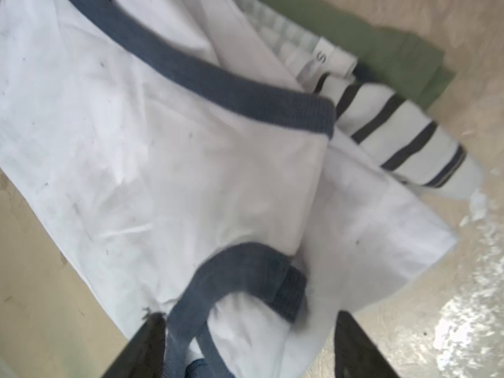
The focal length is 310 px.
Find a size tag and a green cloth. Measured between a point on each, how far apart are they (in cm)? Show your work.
Size tag: at (333, 60), depth ~ 15.4 cm
Green cloth: at (399, 58), depth ~ 15.8 cm
Offset in the image plane ~ 3.6 cm
Depth offset = 15.8 - 15.4 = 0.4 cm
Distance = sqrt(offset in the image plane**2 + depth offset**2) = sqrt(3.6**2 + 0.4**2) = 3.6 cm
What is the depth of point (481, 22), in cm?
16.2
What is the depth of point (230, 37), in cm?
16.1
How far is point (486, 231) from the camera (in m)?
0.166
